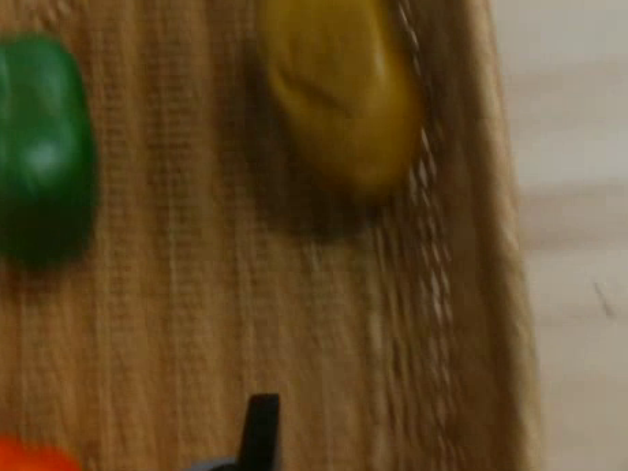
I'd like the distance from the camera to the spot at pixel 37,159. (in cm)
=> Around 27.2 centimeters.
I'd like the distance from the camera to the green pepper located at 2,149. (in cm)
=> Around 26.8 centimeters.
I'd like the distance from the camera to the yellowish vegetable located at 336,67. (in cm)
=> Around 28.1 centimeters.
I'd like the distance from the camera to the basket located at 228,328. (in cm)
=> Around 32.9 centimeters.
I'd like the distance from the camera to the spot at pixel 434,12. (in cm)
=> Around 28.2 centimeters.
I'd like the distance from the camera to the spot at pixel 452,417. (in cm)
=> Around 29.8 centimeters.
